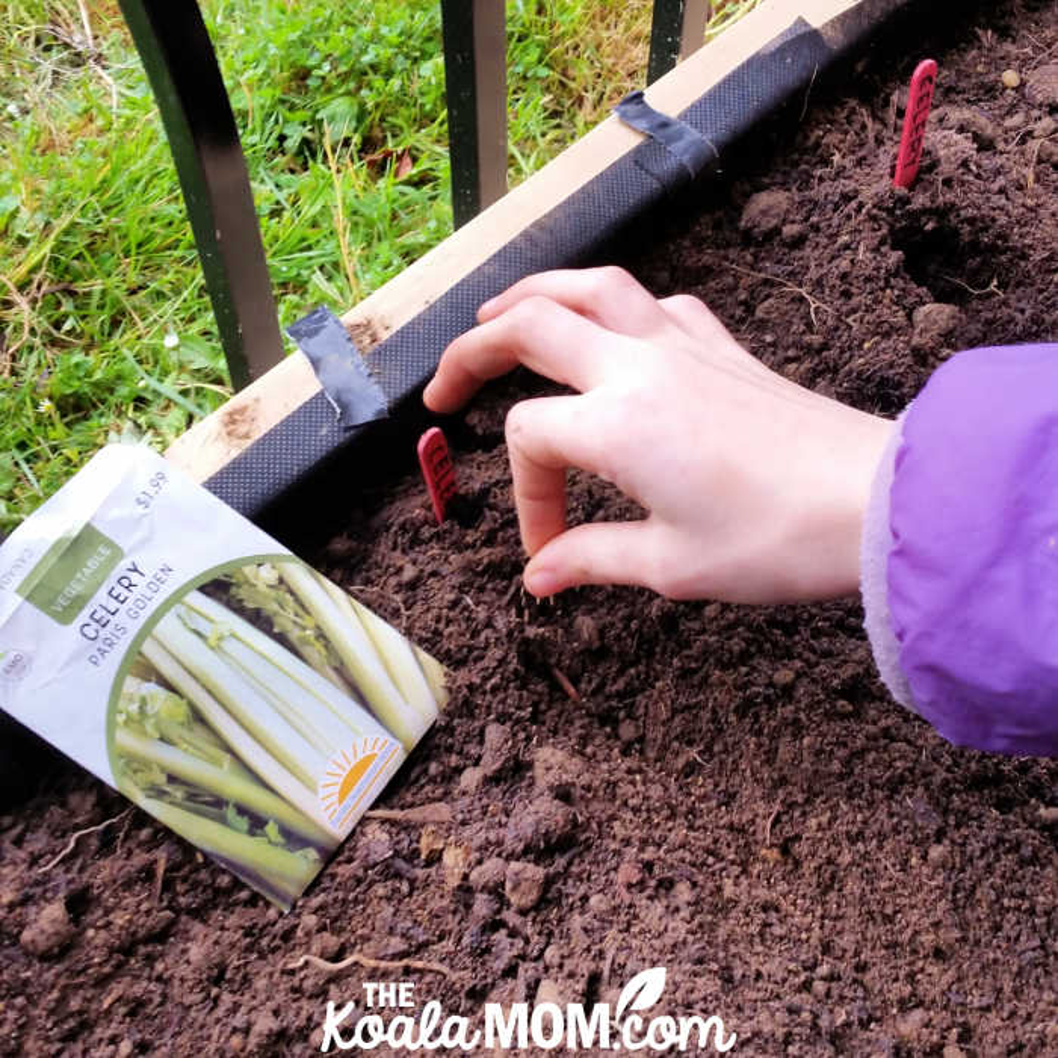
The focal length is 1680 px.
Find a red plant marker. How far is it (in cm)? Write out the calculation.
Position in the image: (915, 123)
Edge pixels: (903, 186), (928, 59)
Apparent span = sqrt((928 - 903)^2 + (186 - 59)^2) = 129 px
Actual span ≈ 5.0 cm
Depth = focal length * actual span / apparent span = 1680 * 5.0 / 129 = 65.1 cm
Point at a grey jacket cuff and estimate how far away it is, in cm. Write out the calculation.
Position in the image: (878, 572)
Edge pixels: (897, 420), (903, 705)
Apparent span = sqrt((903 - 897)^2 + (705 - 420)^2) = 285 px
Actual span ≈ 7.9 cm
Depth = focal length * actual span / apparent span = 1680 * 7.9 / 285 = 46.6 cm
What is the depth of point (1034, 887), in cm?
53.6
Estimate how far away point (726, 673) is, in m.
0.567
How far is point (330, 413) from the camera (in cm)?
59.0
